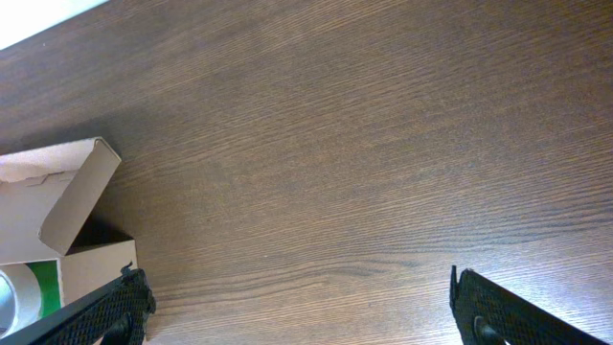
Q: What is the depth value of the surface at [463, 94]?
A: Somewhere near 32.1 centimeters.
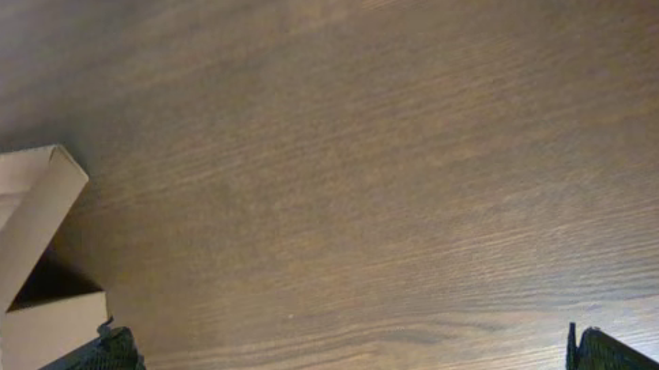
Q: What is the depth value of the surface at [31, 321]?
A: Somewhere near 34.0 centimeters.
